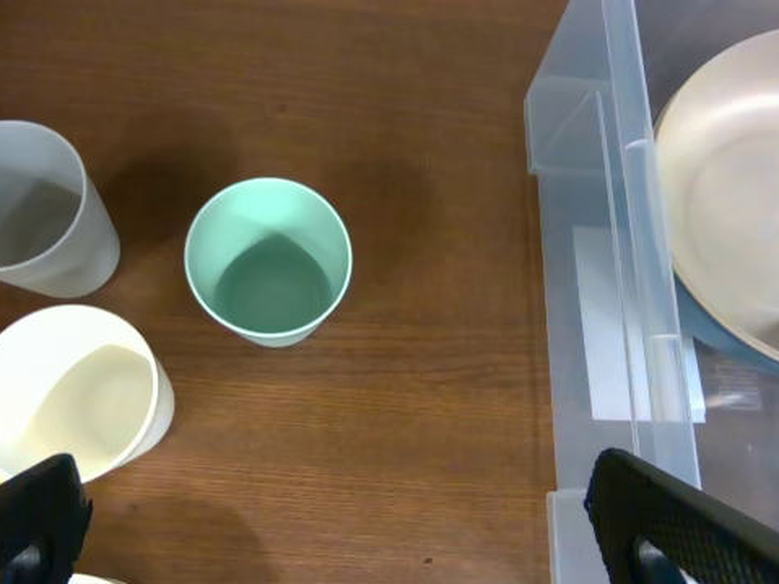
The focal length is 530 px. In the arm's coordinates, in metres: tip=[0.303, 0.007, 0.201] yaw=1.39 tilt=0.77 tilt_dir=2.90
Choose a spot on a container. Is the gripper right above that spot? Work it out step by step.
Container: pixel (752, 431)
Where the gripper would land: (317, 470)
Gap right in the image: about 0.265 m
Gap up in the image: about 0.024 m
Image right, in the arm's axes = (cos(yaw), sin(yaw)) = (cos(1.39), sin(1.39)) = (0.180, 0.984)
Image up, in the arm's axes = (-sin(yaw), cos(yaw)) = (-0.984, 0.180)
Move = gap right * image right + gap up * image up = 0.265 * (0.180, 0.984) + 0.024 * (-0.984, 0.180) = (0.024, 0.265) m
Goal = tip + move = (0.303, 0.007) + (0.024, 0.265) = (0.327, 0.272) m
Length of the move = sqrt(0.024^2 + 0.265^2) = 0.266 m
Lined up (within 0.02 m)? 0.266 >= 0.02, so no
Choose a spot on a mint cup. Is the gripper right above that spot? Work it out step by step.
Mint cup: pixel (267, 238)
Where the gripper would land: (317, 470)
Gap right in the image: about -0.033 m
Gap up in the image: about 0.128 m
Image right, in the arm's axes = (cos(yaw), sin(yaw)) = (cos(1.39), sin(1.39)) = (0.180, 0.984)
Image up, in the arm's axes = (-sin(yaw), cos(yaw)) = (-0.984, 0.180)
Move = gap right * image right + gap up * image up = -0.033 * (0.180, 0.984) + 0.128 * (-0.984, 0.180) = (-0.132, -0.009) m
Goal = tip + move = (0.303, 0.007) + (-0.132, -0.009) = (0.171, -0.002) m
Length of the move = sqrt((-0.132)^2 + (-0.009)^2) = 0.132 m
Lined up (within 0.02 m)? 0.132 >= 0.02, so no
